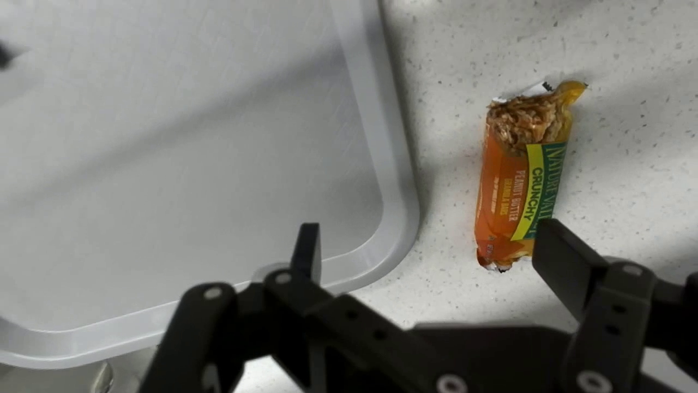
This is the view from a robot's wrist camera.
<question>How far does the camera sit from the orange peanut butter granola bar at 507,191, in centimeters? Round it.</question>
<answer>23 centimeters</answer>
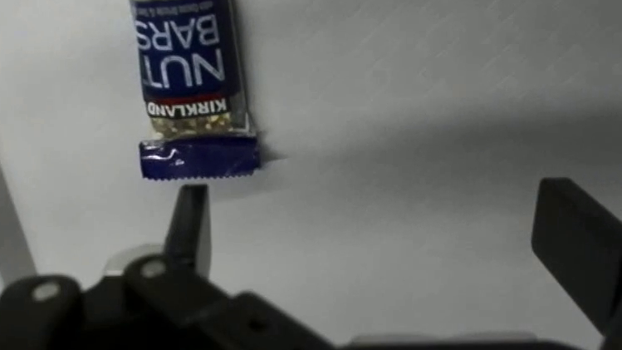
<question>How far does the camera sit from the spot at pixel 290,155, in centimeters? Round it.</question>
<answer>25 centimeters</answer>
